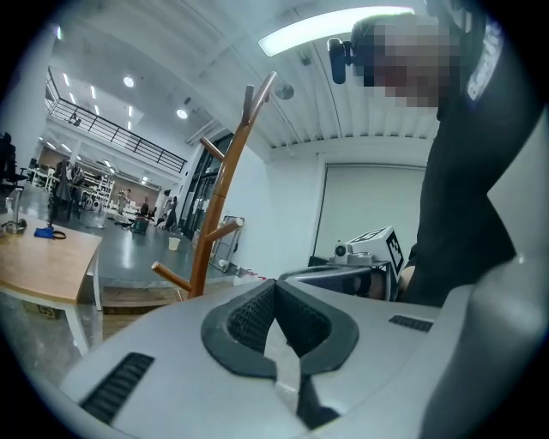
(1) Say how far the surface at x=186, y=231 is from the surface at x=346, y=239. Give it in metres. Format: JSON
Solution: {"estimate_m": 5.137}
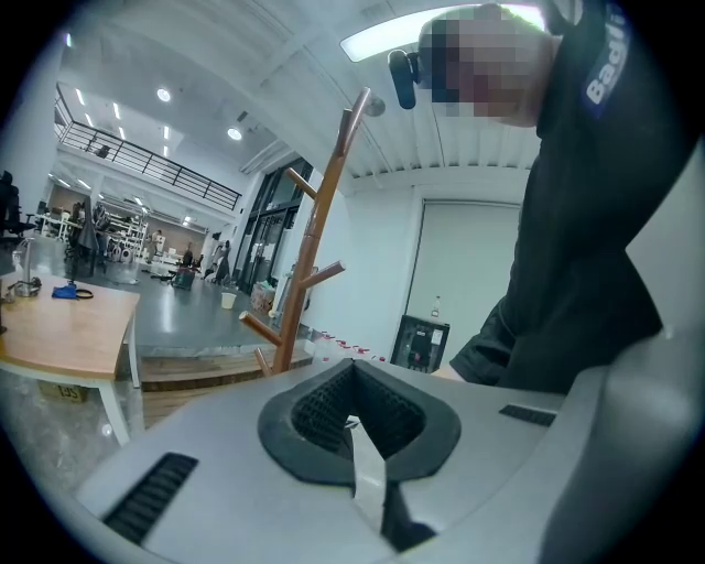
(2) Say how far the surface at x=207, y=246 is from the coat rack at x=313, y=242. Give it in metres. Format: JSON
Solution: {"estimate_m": 7.281}
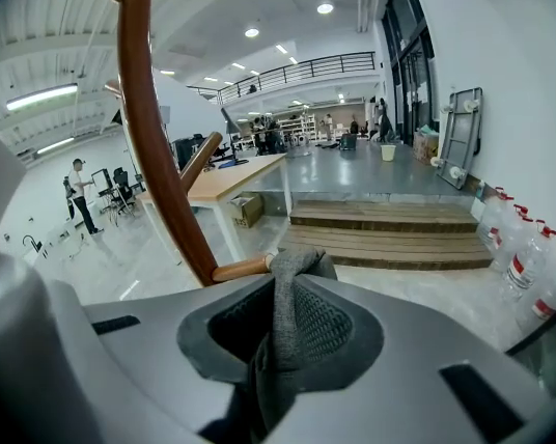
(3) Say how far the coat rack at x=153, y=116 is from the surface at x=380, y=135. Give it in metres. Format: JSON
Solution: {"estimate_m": 5.714}
